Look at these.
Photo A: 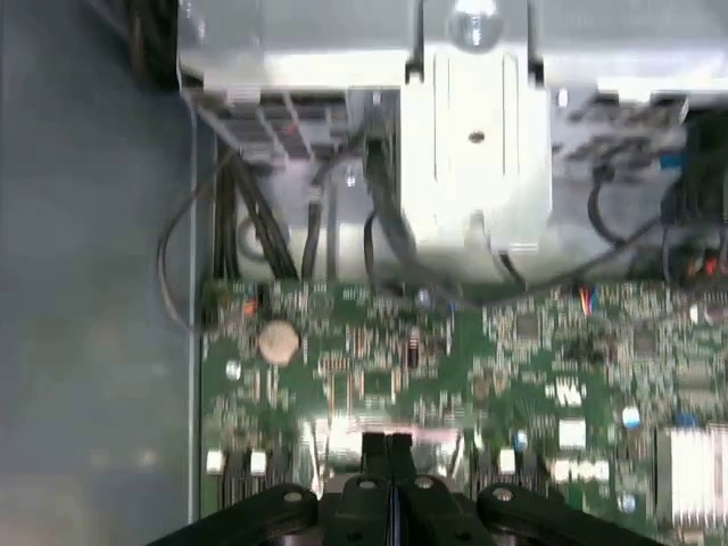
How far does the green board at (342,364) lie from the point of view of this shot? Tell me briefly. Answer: About 0.224 m from the camera.
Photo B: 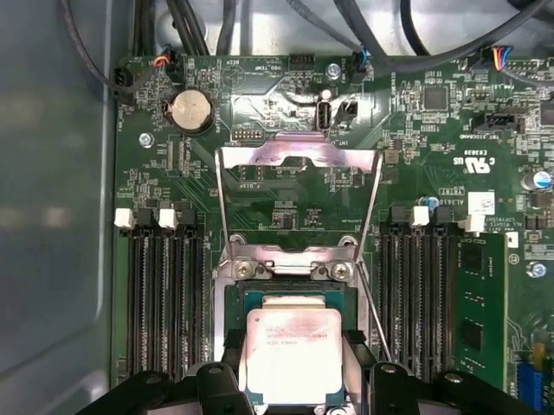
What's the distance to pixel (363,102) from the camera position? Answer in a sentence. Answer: Pixel (363,102) sits about 0.173 m away.
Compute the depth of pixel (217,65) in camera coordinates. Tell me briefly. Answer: 0.175 m, roughly.
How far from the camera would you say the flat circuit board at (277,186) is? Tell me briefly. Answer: Somewhere near 0.172 m.
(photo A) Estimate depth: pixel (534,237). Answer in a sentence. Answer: I'd say 0.143 m.
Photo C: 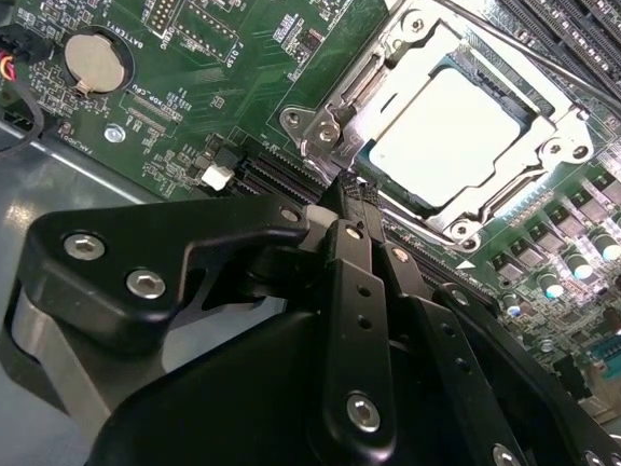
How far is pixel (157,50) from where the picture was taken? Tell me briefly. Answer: Roughly 0.147 m.
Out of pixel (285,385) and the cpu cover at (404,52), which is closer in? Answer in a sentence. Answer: It's pixel (285,385).
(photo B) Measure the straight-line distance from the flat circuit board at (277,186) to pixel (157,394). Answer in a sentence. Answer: The distance is about 0.105 m.
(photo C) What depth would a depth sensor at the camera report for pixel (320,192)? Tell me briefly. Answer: Approximately 0.174 m.
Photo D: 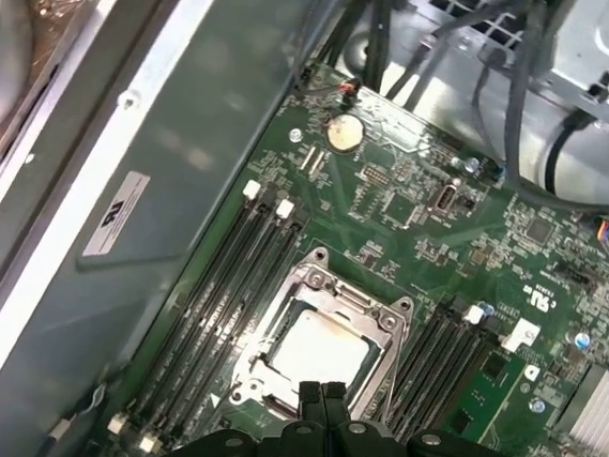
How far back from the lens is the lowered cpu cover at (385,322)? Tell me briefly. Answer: 0.233 m from the camera.
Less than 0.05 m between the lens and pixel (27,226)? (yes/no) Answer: no
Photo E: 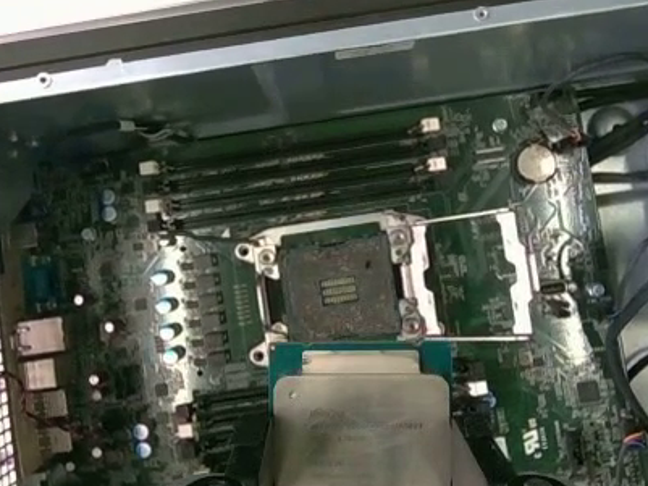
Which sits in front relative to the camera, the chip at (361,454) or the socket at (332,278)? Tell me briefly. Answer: The chip, I think.
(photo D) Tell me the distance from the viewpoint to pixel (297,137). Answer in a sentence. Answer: Pixel (297,137) sits about 0.242 m away.
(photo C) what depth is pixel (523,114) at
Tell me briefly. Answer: 0.148 m or so.
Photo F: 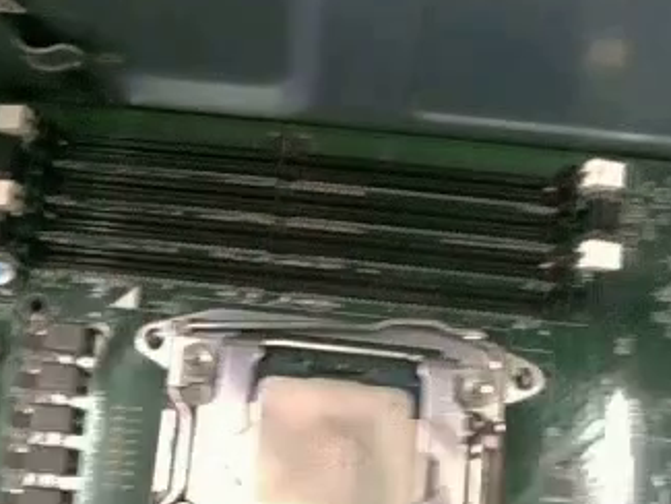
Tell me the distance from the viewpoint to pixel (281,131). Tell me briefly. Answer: Roughly 0.224 m from the viewpoint.
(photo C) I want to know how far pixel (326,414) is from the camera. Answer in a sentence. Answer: It's about 0.061 m away.
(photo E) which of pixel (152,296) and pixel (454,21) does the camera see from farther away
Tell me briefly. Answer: Pixel (152,296), I'd say.
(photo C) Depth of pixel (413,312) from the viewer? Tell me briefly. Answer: Approximately 0.097 m.
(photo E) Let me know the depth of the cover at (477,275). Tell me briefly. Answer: About 0.342 m from the camera.
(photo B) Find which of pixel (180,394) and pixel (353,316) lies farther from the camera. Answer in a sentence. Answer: Pixel (353,316) is deeper.
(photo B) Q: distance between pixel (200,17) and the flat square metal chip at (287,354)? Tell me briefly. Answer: About 0.185 m apart.
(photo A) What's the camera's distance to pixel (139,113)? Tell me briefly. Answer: 0.169 m from the camera.
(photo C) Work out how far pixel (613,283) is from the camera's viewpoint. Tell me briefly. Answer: 0.194 m from the camera.
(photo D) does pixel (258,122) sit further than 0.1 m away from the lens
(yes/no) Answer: yes
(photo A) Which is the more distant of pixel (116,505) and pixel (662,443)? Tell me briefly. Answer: Farther: pixel (662,443)
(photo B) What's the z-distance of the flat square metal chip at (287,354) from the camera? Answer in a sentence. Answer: I'd estimate 0.154 m.
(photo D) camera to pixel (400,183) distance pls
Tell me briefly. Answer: Somewhere near 0.242 m.
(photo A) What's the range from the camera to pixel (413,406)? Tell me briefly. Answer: Around 0.223 m.
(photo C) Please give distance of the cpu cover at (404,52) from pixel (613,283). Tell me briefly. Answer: roughly 0.150 m
